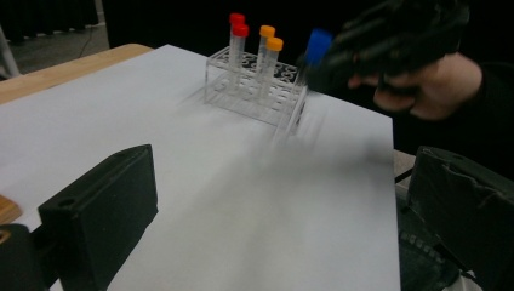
Estimate the blue cap's real width, not how big it looks in the image. Answer in centimetres. -> 1.5 cm
